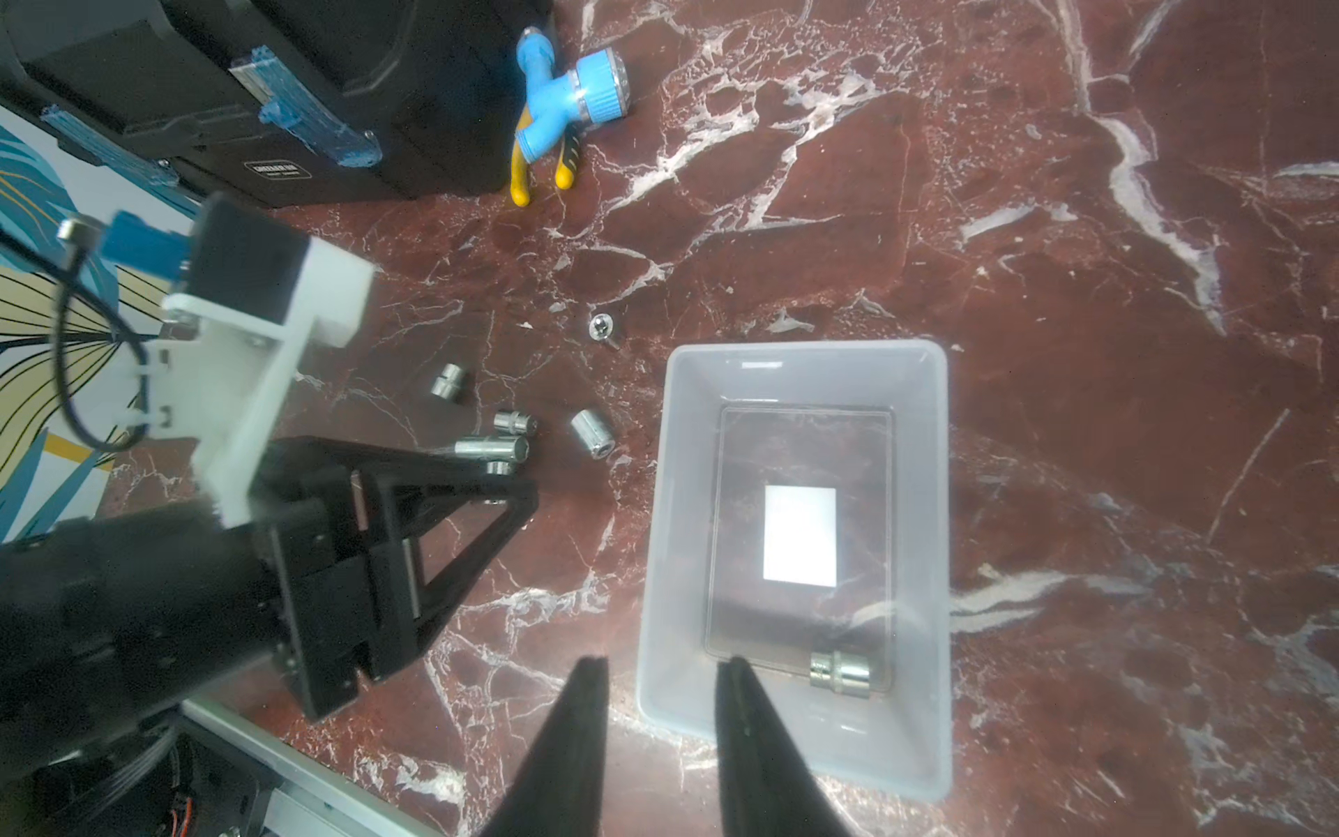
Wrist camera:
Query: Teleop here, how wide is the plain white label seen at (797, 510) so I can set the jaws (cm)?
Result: Just about 3.5 cm.
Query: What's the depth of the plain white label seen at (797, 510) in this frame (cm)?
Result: Maybe 24.8 cm.
